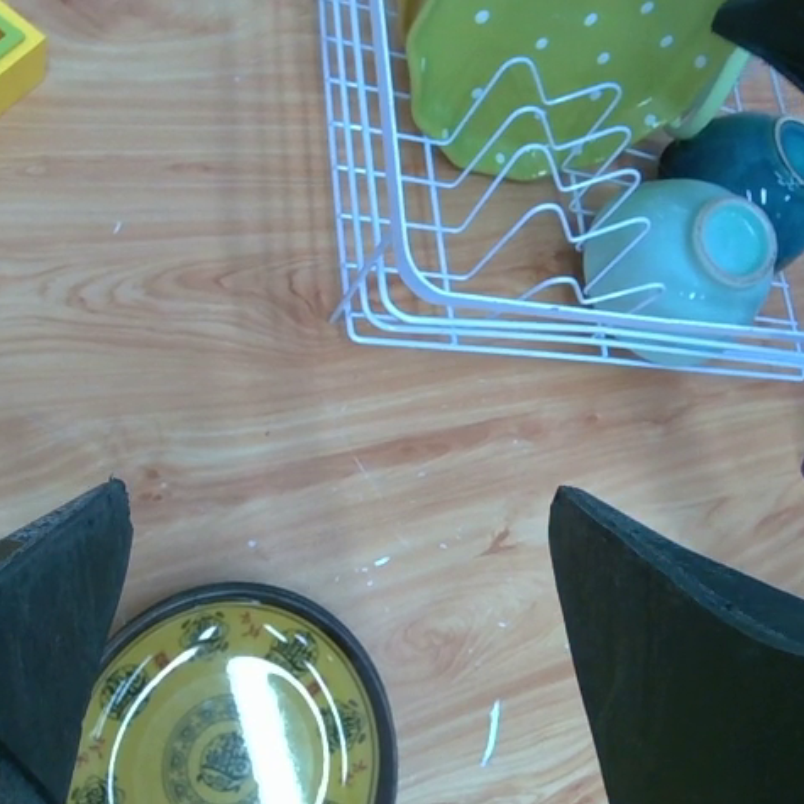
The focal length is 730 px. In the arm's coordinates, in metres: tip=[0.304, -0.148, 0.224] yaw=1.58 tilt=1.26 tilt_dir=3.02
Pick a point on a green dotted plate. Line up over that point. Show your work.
Green dotted plate: pixel (640, 43)
Where the gripper would land: (176, 589)
Error right in the image ≈ 0.225 m
Error up in the image ≈ 0.311 m
Image right, in the arm's axes = (cos(yaw), sin(yaw)) = (cos(1.58), sin(1.58)) = (-0.009, 1.000)
Image up, in the arm's axes = (-sin(yaw), cos(yaw)) = (-1.000, -0.009)
Move = error right · image right + error up · image up = 0.225 · (-0.009, 1.000) + 0.311 · (-1.000, -0.009) = (-0.313, 0.222) m
New position = tip + move = (0.304, -0.148) + (-0.313, 0.222) = (-0.009, 0.074) m
Length of the move = √((-0.313)² + 0.222²) = 0.384 m
Already lined up (within 0.02 m)? 0.384 ≥ 0.02, so no
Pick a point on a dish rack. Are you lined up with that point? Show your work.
Dish rack: pixel (461, 241)
Where the gripper would land: (176, 589)
Error right in the image ≈ 0.162 m
Error up in the image ≈ 0.223 m
Image right, in the arm's axes = (cos(yaw), sin(yaw)) = (cos(1.58), sin(1.58)) = (-0.009, 1.000)
Image up, in the arm's axes = (-sin(yaw), cos(yaw)) = (-1.000, -0.009)
Move = error right · image right + error up · image up = 0.162 · (-0.009, 1.000) + 0.223 · (-1.000, -0.009) = (-0.224, 0.160) m
New position = tip + move = (0.304, -0.148) + (-0.224, 0.160) = (0.080, 0.012) m
Length of the move = √((-0.224)² + 0.160²) = 0.275 m
Lined up (within 0.02 m)? 0.275 ≥ 0.02, so no
